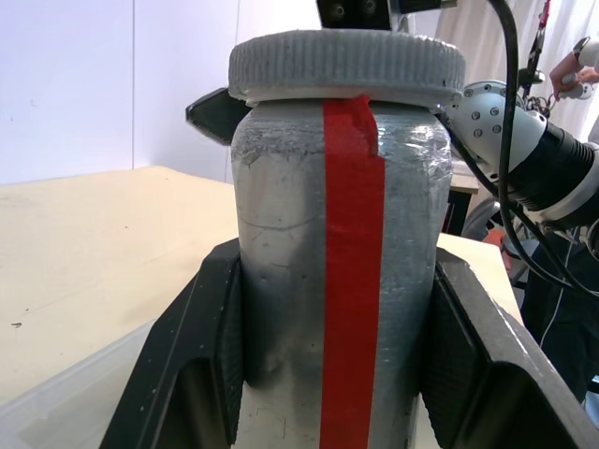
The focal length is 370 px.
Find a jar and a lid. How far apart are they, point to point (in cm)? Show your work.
Jar: pixel (282, 261), depth ~ 6.7 cm
Lid: pixel (346, 64), depth ~ 6.1 cm
Offset in the image plane ~ 3.5 cm
Depth offset = 6.7 - 6.1 = 0.6 cm
Straight-line distance = sqrt(offset in the image plane**2 + depth offset**2) = sqrt(3.5**2 + 0.6**2) = 3.6 cm
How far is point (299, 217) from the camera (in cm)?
6.4
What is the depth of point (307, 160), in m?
0.062
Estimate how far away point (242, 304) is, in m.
0.076
